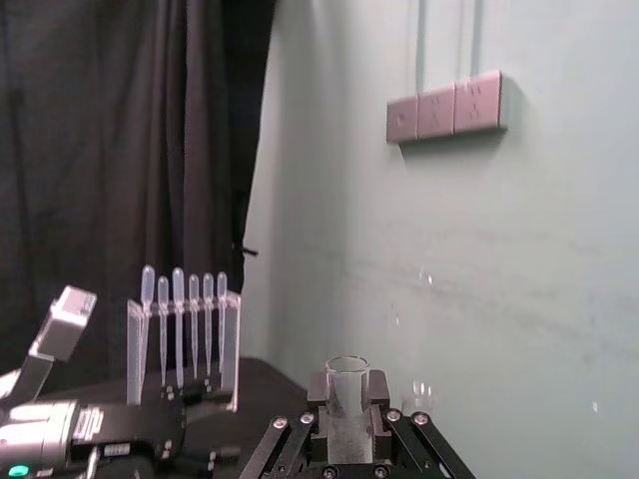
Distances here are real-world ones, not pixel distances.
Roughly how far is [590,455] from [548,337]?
0.589 ft

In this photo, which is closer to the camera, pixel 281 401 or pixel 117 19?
pixel 281 401

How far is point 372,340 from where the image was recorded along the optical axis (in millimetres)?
975

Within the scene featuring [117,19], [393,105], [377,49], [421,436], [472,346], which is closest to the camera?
[421,436]

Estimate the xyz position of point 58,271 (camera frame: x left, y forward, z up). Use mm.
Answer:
(721, 1059, -71)

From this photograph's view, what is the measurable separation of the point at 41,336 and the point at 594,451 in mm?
729

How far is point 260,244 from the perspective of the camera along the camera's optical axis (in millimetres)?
1432

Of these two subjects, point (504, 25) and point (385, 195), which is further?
point (385, 195)

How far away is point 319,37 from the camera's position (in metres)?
1.067

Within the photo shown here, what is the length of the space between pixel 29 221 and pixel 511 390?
1.196m

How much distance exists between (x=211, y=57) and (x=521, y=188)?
0.757 meters

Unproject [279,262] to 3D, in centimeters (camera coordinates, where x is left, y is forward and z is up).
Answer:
(15.0, 133.0, -5.8)

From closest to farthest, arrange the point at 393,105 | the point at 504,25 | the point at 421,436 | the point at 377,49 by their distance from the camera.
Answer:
the point at 421,436
the point at 504,25
the point at 393,105
the point at 377,49

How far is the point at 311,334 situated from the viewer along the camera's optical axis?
47.19 inches

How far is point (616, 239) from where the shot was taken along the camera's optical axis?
1.797 ft

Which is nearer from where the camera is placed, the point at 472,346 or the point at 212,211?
the point at 472,346

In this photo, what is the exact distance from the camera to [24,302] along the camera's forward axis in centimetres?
103.3

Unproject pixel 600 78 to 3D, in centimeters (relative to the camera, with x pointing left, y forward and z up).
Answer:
(-39.3, 55.3, 23.8)

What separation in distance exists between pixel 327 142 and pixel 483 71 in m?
0.468

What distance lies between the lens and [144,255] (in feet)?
3.505

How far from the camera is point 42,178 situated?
3.355 ft

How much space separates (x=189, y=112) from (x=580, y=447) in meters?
1.003

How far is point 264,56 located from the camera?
3.893ft
